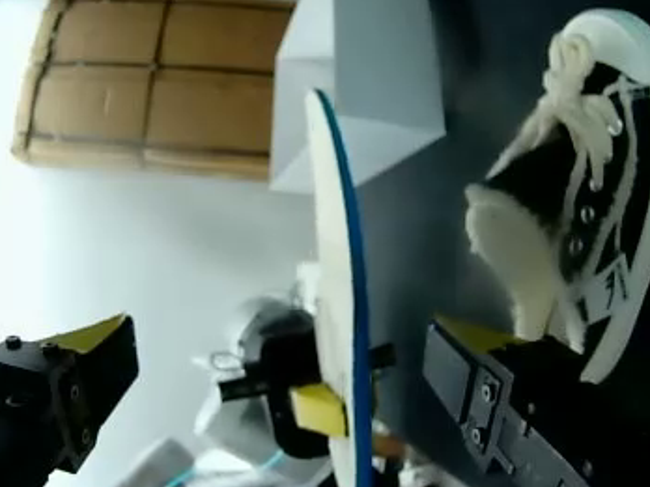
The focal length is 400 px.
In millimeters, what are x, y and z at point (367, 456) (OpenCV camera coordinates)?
(23, 106, 176)

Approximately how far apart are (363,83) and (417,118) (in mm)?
74

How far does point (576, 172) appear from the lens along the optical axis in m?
0.172

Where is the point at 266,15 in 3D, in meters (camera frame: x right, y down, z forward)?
(-0.239, -0.970, 1.484)

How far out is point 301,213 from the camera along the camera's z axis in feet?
5.304

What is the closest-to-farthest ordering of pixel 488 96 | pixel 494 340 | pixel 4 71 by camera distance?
pixel 494 340
pixel 488 96
pixel 4 71

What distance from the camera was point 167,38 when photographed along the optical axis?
54.19 inches

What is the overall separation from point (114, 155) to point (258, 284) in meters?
0.755

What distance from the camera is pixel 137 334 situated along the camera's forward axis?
1408 mm

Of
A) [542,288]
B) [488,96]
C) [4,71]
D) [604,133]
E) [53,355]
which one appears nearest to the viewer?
[53,355]

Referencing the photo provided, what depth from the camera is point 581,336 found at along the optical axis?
0.189 metres

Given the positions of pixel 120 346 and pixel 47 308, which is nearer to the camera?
pixel 120 346

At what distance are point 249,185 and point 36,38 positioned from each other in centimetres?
118.9

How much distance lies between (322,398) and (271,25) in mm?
1643

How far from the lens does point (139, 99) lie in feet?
4.411

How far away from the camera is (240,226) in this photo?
5.068ft

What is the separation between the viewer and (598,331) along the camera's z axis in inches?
7.85

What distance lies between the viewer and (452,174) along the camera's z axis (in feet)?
1.401

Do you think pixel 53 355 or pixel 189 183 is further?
pixel 189 183

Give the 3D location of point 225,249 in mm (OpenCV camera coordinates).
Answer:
(-390, 26, 1525)

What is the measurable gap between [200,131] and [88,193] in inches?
20.97

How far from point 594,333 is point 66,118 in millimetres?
1678
